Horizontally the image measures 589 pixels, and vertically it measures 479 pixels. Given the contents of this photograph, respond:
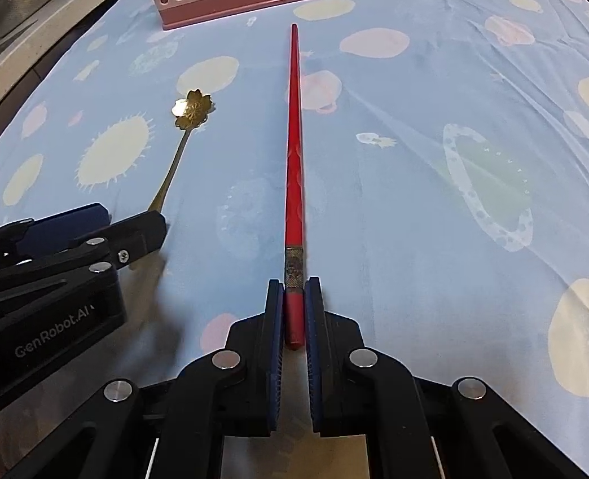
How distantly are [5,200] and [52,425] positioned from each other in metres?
0.205

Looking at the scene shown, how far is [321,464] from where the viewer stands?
100 mm

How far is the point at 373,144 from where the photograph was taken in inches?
6.42

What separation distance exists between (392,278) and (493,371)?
0.053 metres

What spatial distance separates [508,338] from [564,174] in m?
0.088

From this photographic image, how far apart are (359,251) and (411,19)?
19.8cm

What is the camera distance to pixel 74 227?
152 mm

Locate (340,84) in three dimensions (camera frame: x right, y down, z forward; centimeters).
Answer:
(2.7, -9.1, 19.1)

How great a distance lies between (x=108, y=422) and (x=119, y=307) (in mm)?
44

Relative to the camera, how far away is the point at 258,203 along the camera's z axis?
0.524 feet

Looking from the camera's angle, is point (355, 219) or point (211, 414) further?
point (355, 219)

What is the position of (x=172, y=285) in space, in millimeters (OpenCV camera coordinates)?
(-53, 21, 147)

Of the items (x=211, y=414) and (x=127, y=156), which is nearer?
(x=211, y=414)

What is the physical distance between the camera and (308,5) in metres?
0.259

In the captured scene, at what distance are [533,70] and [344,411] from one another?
22.5 cm

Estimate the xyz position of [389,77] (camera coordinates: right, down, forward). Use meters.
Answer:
(0.057, -0.095, 0.186)

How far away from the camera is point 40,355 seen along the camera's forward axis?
67mm

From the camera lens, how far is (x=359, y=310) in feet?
0.411

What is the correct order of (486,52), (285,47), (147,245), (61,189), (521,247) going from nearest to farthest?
(521,247), (147,245), (486,52), (61,189), (285,47)

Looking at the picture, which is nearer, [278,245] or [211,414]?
[211,414]

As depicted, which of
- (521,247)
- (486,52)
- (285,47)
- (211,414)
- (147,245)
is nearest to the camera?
(211,414)

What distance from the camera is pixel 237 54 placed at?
0.235m

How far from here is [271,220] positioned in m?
0.154
